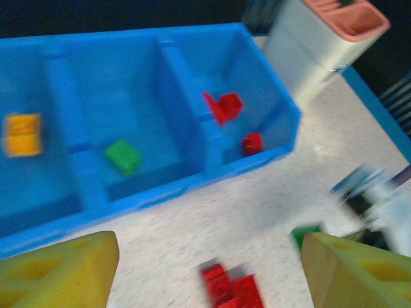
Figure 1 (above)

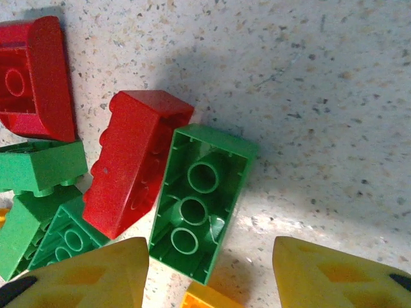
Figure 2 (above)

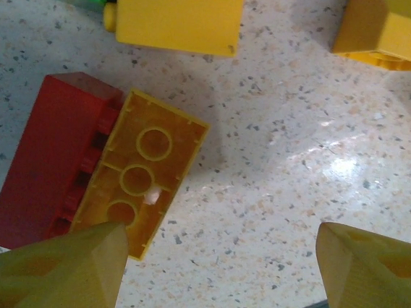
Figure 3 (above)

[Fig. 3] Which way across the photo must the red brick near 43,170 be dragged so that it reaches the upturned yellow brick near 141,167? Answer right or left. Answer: Right
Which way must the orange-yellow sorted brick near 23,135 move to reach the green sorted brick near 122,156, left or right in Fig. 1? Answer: Right
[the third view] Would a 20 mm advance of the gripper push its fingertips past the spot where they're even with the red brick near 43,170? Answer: Yep
